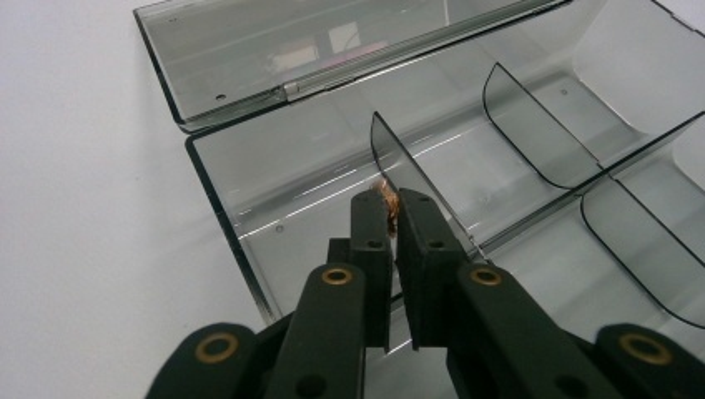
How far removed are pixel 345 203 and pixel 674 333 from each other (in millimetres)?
122

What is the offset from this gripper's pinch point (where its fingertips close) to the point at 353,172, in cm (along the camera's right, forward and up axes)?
(-0.9, 3.0, 1.8)

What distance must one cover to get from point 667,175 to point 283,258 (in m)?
0.165

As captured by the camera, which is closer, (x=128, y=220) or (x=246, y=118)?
(x=246, y=118)

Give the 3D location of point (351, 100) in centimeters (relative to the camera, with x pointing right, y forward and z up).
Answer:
(-0.1, 15.7, 4.3)

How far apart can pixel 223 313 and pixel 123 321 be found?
3.1cm

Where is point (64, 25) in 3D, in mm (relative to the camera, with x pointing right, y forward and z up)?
(-141, 175, 85)

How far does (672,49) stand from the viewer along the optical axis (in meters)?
0.140

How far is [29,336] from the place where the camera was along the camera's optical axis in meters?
0.110

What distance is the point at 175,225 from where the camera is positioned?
0.427ft

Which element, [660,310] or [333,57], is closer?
[660,310]

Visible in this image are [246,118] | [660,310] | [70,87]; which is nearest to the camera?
[246,118]

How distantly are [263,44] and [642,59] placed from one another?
0.551 feet

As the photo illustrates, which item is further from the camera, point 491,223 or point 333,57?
point 333,57

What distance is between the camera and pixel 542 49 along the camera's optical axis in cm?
16.0

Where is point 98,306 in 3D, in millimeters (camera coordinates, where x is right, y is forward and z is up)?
(-82, 115, -35)

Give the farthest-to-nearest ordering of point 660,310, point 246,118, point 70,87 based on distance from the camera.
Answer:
point 70,87
point 660,310
point 246,118

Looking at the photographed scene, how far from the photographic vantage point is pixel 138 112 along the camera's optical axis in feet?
0.502

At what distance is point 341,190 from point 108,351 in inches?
3.61

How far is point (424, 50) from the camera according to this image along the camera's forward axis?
0.123 metres

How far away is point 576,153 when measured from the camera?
0.487 feet

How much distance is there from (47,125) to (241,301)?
11.3cm

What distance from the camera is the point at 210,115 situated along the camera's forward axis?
102 millimetres

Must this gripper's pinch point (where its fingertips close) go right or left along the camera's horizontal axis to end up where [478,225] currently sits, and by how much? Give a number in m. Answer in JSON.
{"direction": "right", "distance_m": 0.038}

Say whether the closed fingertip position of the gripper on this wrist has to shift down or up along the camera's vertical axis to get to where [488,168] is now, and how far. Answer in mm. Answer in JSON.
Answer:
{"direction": "up", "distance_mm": 20}

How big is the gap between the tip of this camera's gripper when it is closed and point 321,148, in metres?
0.049

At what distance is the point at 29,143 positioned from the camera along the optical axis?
5.60 inches
